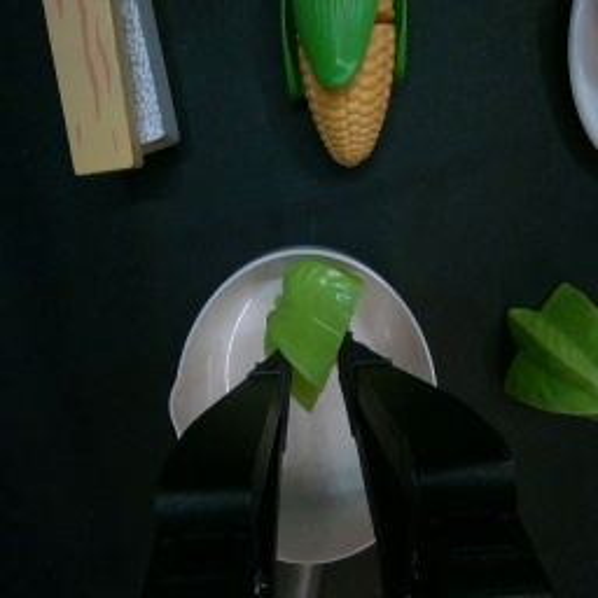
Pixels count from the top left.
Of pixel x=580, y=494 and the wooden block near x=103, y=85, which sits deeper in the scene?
pixel x=580, y=494
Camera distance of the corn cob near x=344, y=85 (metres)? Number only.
0.130
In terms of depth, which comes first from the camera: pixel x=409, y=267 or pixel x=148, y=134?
pixel x=148, y=134
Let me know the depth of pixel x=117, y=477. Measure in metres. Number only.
0.210
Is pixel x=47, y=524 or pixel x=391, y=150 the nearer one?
pixel x=391, y=150
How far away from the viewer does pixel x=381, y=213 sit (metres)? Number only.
0.177
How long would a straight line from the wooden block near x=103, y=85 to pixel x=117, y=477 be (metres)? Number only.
0.158
